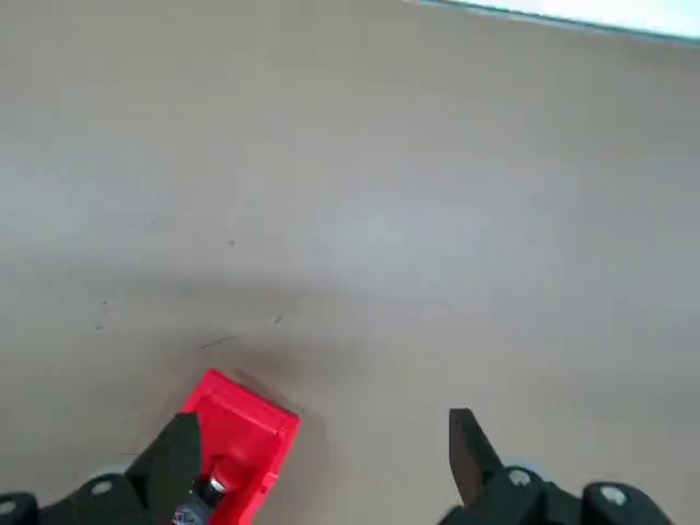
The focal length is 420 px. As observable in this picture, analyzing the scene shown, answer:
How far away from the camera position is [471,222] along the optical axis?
0.495m

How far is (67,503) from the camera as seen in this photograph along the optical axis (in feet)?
0.319

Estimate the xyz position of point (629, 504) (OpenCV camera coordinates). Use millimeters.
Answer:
(57, 49, 86)

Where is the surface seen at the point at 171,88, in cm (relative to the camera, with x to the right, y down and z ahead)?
(-20.3, -19.8, 47.3)

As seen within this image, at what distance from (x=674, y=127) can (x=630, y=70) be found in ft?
0.286

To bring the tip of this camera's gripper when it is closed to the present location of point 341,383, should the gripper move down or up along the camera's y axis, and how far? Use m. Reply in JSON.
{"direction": "down", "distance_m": 0.083}

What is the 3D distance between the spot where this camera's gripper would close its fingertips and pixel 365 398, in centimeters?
35.2

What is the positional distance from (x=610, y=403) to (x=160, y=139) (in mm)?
613

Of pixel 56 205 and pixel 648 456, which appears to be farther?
pixel 648 456

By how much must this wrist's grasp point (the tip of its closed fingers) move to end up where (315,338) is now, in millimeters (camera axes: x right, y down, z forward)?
(-33, 31, 331)

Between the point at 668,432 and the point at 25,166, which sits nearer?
the point at 25,166

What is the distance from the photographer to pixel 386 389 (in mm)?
492

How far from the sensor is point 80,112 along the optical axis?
467mm

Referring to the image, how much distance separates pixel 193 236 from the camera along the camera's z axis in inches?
18.77

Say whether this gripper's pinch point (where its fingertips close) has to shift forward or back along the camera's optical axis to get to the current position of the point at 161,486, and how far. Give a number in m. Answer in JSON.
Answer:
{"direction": "back", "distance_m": 0.045}

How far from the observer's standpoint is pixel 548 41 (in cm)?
49.9

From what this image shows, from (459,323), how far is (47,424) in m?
0.481

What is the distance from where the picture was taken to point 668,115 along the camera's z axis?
20.03 inches

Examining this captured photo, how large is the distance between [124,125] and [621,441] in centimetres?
69.1

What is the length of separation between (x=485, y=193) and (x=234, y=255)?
29.9cm

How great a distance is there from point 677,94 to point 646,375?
1.125 feet

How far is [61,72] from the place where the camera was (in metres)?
0.466

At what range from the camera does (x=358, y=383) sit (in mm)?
491

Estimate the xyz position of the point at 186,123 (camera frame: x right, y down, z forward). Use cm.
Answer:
(-18.6, -15.9, 47.4)
